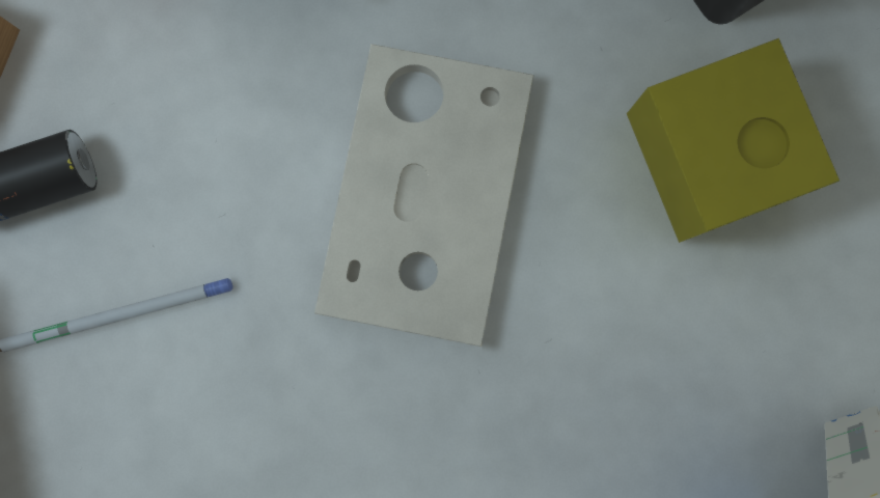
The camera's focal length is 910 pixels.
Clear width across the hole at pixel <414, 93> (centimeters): 3
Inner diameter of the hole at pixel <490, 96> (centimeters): 1
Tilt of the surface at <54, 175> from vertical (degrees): 61
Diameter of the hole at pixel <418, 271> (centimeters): 2
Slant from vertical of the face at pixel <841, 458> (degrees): 0
